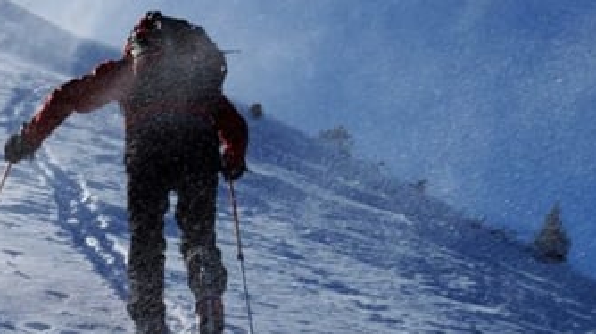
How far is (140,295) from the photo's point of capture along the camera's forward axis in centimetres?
498

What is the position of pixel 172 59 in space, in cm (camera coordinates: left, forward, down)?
(75, 503, -64)

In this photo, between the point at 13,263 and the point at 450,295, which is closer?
the point at 13,263

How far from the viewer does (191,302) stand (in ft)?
20.6

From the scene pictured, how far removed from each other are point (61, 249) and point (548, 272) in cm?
1013

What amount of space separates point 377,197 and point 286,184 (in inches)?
133

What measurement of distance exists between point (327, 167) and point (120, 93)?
15.1 metres

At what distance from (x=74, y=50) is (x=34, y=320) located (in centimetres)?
2091

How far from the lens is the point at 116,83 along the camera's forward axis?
5.22 metres

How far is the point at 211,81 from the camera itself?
5.16 meters

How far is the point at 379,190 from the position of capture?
64.2 ft

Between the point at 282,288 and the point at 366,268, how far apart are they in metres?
2.46

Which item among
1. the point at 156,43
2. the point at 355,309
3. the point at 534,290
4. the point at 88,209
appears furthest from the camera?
the point at 534,290

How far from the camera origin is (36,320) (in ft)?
16.1

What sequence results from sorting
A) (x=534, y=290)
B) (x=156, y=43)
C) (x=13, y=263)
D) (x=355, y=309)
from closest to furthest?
(x=156, y=43), (x=13, y=263), (x=355, y=309), (x=534, y=290)

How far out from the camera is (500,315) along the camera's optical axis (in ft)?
30.3

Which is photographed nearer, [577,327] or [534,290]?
[577,327]

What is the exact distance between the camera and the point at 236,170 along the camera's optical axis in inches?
210

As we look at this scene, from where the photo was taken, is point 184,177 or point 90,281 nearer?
point 184,177

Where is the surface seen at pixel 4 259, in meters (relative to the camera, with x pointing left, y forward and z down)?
(2.14, 6.01, 0.68)

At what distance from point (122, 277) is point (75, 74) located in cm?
1579

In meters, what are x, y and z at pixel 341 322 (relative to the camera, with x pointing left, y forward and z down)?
(-0.34, 6.84, 1.23)

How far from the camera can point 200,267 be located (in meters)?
4.97
